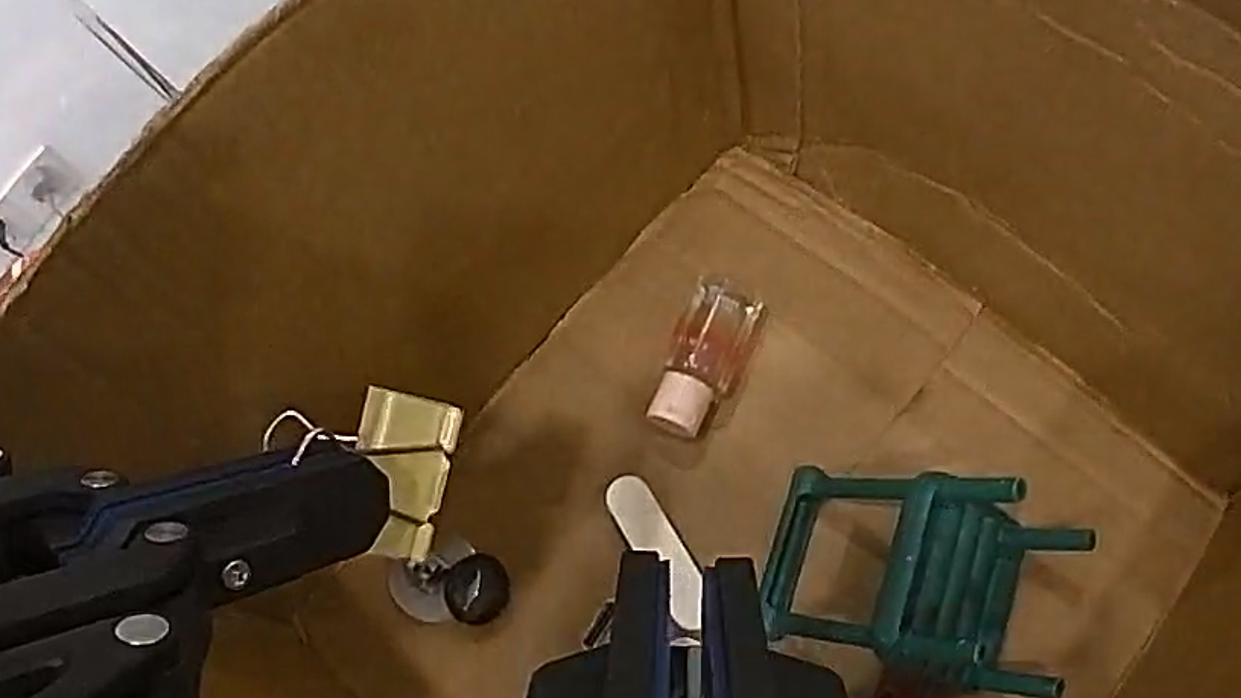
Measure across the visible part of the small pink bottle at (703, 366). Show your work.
Actual size ≈ 6.0 cm
Edges: (672, 437), (735, 294)
Apparent size = √((735 − 672)² + (437 − 294)²) = 156 px
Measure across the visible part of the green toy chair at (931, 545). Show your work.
Actual size ≈ 6.6 cm
Edges: (901, 678), (949, 473)
Apparent size = √((949 − 901)² + (678 − 473)²) = 211 px
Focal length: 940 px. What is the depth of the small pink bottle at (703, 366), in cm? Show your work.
Depth = focal length × actual size ÷ apparent size = 940 × 6.0 ÷ 156 = 36.2 cm
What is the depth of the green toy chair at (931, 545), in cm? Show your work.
Depth = focal length × actual size ÷ apparent size = 940 × 6.6 ÷ 211 = 29.4 cm
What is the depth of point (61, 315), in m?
0.19
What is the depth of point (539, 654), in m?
0.33
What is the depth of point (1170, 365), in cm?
30.5
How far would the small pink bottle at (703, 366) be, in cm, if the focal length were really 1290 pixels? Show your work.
Depth = focal length × actual size ÷ apparent size = 1290 × 6.0 ÷ 156 = 49.6 cm
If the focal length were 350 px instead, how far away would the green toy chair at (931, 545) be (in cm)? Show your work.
Depth = focal length × actual size ÷ apparent size = 350 × 6.6 ÷ 211 = 10.9 cm
